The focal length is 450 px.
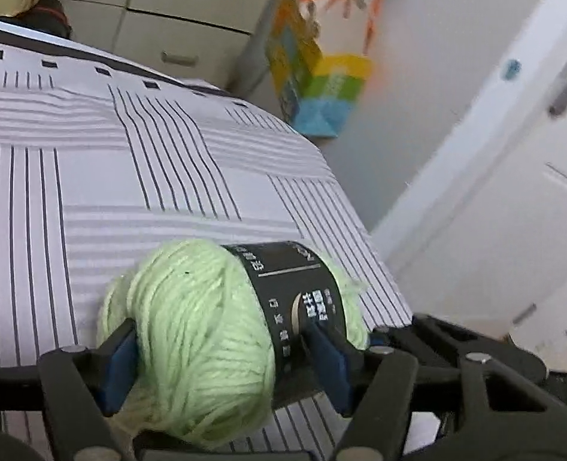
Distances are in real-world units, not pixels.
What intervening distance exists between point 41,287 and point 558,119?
81.2 cm

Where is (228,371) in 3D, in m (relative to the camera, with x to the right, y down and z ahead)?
(-0.015, 0.041, 0.124)

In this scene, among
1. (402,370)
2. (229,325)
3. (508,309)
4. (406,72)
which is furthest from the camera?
(508,309)

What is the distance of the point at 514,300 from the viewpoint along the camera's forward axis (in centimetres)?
123.8

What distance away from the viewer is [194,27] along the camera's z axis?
1013mm

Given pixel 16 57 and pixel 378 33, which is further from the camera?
pixel 378 33

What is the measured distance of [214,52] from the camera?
43.19 inches

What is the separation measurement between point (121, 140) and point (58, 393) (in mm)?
274

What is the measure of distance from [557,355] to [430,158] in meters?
1.11

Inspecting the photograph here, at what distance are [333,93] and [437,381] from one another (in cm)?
71.2

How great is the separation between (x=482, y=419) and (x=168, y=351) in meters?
0.09

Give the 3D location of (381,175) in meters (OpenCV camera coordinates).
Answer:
(0.169, -0.094, 0.751)

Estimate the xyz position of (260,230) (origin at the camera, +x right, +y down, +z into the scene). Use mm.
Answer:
(-17, 0, 329)

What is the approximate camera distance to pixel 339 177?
0.84 meters

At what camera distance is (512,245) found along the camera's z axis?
3.147 feet

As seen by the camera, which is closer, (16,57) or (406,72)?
(16,57)

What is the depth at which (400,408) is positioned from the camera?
0.07 m

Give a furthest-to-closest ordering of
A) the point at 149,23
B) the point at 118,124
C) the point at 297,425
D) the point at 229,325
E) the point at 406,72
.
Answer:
1. the point at 149,23
2. the point at 406,72
3. the point at 118,124
4. the point at 297,425
5. the point at 229,325

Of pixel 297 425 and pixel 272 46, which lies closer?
pixel 297 425

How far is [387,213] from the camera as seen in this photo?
0.74 m

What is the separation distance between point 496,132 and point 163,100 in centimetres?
52.9

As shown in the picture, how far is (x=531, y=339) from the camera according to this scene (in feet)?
4.58

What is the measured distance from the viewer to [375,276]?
36.8 cm
